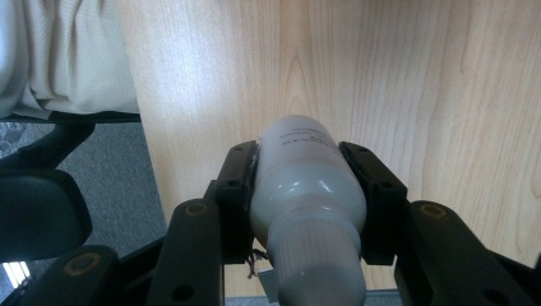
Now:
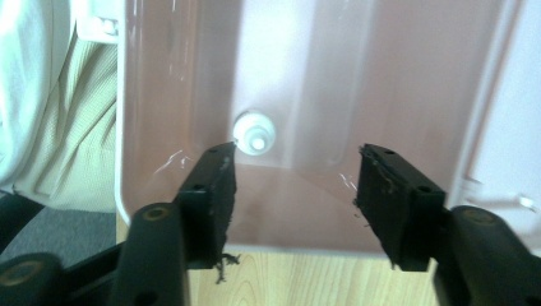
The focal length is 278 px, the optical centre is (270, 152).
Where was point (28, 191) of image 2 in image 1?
[47, 95]
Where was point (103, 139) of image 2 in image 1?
[100, 5]
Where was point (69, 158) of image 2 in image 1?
[69, 40]
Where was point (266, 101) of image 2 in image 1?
out of view
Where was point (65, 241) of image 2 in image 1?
[125, 194]
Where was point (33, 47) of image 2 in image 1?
out of view
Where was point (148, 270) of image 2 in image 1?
on the gripper
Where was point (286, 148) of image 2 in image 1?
out of view
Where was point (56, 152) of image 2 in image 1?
[53, 32]
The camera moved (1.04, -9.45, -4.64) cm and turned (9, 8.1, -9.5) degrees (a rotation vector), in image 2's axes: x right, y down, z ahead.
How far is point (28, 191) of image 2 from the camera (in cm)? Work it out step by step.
Match in image 1: (47, 95)
Lens distortion: small
Without the rotation = (47, 95) rotated by (-9, -8.1, 9.5) degrees = (-6, 92)
Shift in y = 92 - 191 = -99 px
Pixels from centre = 92 - 152 = -60 px
Depth = (focal length * move down - pixels from centre * move ahead) / shift = (278 * (-9.45) - (-60) * (-4.64)) / (-99) = (-2627.1 - 278.4) / (-99) = -2905.5 / (-99) = 29.3 cm
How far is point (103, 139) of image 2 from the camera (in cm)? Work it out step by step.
Match in image 1: (100, 5)
Lens distortion: small
Without the rotation = (100, 5) rotated by (-9, -8.1, 9.5) degrees = (82, 17)
Shift in y = 17 - 139 = -122 px
Pixels from centre = 17 - 152 = -135 px
Depth = (focal length * move down - pixels from centre * move ahead) / shift = (278 * (-9.45) - (-135) * (-4.64)) / (-122) = (-2627.1 - 626.4) / (-122) = -3253.5 / (-122) = 26.7 cm
